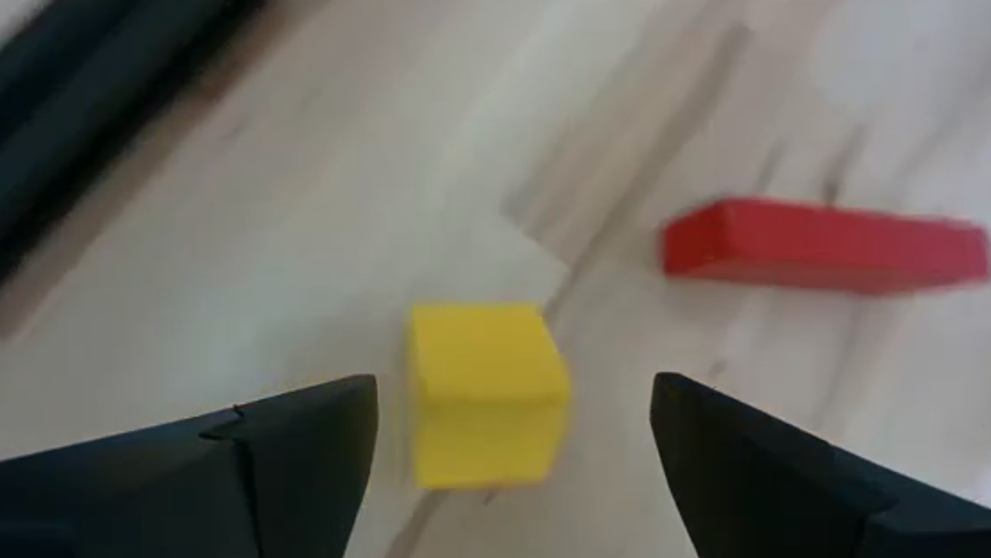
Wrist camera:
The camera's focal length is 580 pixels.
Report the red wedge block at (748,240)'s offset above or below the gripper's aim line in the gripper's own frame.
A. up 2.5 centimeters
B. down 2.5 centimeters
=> A.
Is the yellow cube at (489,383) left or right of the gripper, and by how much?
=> left 0.5 centimeters
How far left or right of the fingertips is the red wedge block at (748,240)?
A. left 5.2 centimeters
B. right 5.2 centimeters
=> B.
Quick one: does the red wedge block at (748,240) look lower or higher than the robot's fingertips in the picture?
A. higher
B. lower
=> A.
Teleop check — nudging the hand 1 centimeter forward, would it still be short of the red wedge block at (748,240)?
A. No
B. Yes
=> B.
